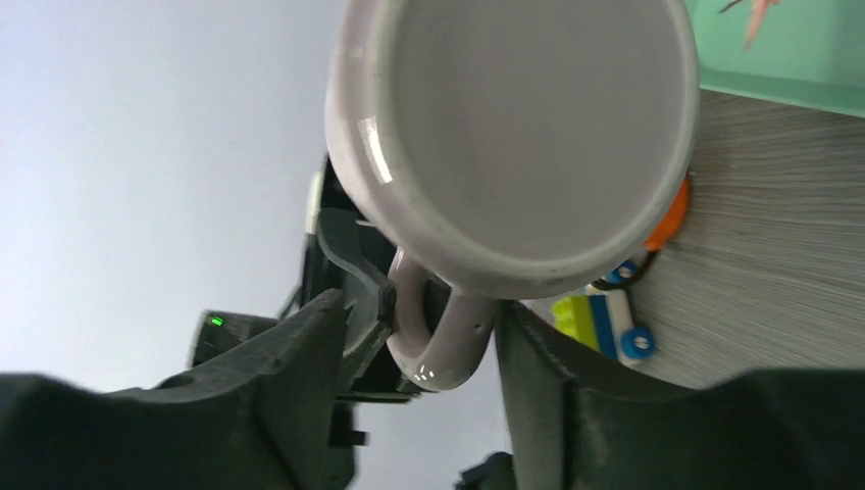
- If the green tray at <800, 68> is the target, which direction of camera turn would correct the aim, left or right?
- Right.
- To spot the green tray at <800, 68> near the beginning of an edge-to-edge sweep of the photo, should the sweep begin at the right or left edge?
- Right.
